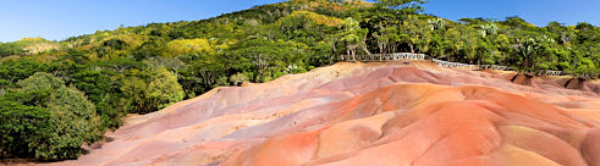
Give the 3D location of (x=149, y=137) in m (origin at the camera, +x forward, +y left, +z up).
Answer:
(46.50, 16.16, -5.91)

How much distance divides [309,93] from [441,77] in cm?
1925

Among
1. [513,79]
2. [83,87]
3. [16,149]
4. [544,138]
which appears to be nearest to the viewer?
[544,138]

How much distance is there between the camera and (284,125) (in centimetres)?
4045

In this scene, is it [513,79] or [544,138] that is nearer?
[544,138]

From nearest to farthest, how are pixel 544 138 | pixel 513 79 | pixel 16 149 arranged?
pixel 544 138, pixel 16 149, pixel 513 79

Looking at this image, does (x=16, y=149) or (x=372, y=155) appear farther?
(x=16, y=149)

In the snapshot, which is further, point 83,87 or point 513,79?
point 513,79

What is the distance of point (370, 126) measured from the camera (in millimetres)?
28799

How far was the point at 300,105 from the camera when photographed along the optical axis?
4674 cm

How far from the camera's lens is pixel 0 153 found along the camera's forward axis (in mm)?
36630

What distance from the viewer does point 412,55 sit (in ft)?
224

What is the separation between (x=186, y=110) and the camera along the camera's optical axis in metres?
56.2

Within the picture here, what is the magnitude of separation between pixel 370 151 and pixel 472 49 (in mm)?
61173

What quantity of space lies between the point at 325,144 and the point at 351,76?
36.7 metres

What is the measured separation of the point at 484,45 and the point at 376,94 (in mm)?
45910

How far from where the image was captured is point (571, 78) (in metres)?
69.9

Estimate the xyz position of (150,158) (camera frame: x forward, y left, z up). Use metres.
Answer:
(35.21, 12.15, -6.18)

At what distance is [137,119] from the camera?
59985 mm

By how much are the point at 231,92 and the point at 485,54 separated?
156 feet

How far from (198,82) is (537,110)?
194 ft

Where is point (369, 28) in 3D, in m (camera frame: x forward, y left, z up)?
(73.60, -12.12, 9.30)

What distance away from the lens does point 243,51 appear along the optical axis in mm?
71828
